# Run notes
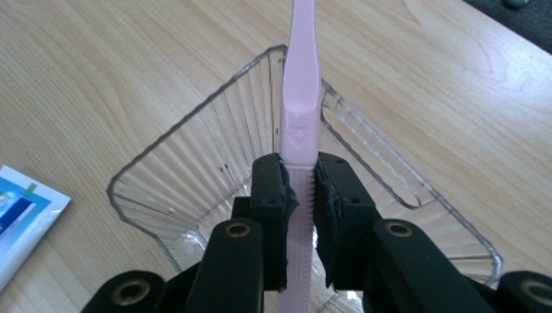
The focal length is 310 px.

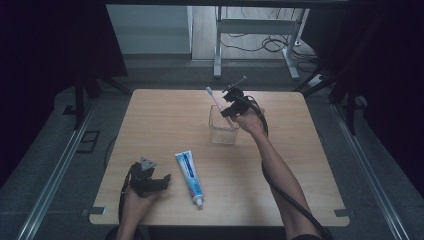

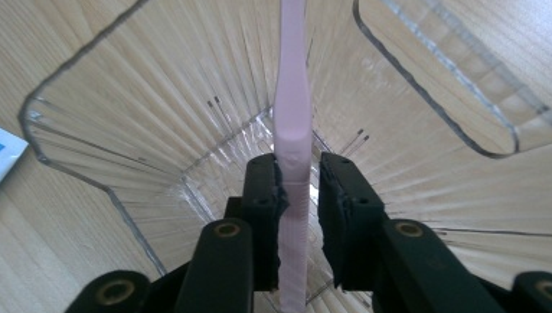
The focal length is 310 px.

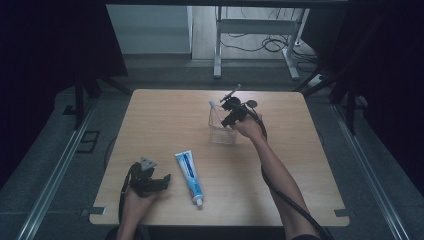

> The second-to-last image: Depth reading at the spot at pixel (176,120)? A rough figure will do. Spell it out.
Eighteen centimetres.
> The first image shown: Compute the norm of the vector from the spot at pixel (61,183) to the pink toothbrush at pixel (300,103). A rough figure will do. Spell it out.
Twenty-two centimetres.
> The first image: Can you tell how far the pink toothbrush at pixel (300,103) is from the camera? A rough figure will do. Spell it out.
Nine centimetres.
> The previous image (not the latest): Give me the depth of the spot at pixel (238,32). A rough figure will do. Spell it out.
Nineteen centimetres.
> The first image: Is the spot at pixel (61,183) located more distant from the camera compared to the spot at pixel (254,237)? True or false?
True.
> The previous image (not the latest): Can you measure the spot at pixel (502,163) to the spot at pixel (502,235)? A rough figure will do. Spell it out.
Four centimetres.
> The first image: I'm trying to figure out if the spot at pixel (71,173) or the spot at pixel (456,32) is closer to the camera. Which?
The spot at pixel (71,173).
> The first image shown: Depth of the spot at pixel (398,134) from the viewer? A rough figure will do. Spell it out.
Twenty-four centimetres.
